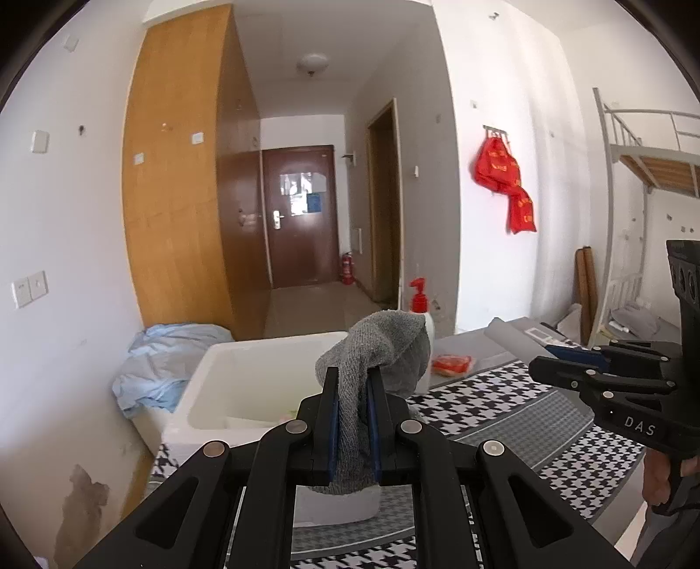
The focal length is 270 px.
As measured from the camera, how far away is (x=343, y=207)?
12.118 feet

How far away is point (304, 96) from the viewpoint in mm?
2488

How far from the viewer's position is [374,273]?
9.780ft

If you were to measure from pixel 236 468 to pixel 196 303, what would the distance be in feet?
4.728

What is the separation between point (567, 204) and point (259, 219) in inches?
123.52

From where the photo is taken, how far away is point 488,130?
3.925 feet

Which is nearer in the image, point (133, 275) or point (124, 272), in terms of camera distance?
point (124, 272)

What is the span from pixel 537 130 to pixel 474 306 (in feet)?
4.518

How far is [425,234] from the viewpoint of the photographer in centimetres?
176.0

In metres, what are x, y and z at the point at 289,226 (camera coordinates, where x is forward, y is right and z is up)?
(3.600, -0.871, 1.092)

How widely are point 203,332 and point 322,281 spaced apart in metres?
2.813

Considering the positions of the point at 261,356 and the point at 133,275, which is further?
the point at 133,275

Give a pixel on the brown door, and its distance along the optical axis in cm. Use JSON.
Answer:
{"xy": [302, 215], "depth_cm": 359.5}

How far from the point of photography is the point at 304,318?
2.742 meters

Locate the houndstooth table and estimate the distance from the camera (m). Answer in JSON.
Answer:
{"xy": [516, 416], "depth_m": 0.351}

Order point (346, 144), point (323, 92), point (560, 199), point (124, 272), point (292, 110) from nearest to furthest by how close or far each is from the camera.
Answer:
1. point (124, 272)
2. point (560, 199)
3. point (323, 92)
4. point (292, 110)
5. point (346, 144)

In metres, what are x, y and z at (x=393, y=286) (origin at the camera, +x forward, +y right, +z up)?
(3.001, 0.472, 0.207)

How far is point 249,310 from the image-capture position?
6.069 feet

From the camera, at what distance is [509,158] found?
1.178 meters
